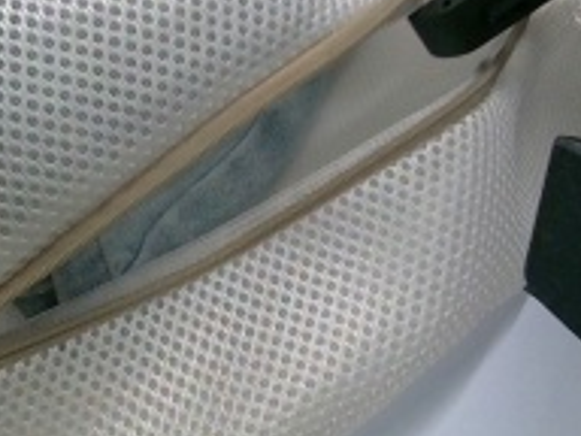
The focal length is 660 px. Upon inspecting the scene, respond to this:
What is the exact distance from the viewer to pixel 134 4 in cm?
15.4

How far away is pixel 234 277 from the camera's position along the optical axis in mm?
184

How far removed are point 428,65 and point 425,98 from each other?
1.9 cm

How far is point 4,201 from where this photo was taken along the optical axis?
153 millimetres

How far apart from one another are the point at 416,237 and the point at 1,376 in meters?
0.122

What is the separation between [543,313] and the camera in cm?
25.1

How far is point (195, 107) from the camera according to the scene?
164mm

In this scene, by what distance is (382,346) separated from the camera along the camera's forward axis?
0.196m

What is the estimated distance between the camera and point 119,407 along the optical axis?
6.82 inches

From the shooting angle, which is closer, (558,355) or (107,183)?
(107,183)

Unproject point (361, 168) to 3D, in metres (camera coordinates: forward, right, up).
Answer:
(0.194, 0.020, 0.015)

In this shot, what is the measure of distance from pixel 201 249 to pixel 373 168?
5.5 cm

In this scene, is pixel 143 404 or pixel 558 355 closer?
pixel 143 404

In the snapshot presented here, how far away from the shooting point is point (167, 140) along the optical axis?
0.163m

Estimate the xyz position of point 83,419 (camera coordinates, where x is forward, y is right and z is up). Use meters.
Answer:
(0.171, -0.055, -0.053)

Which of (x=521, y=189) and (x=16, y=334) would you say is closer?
(x=16, y=334)
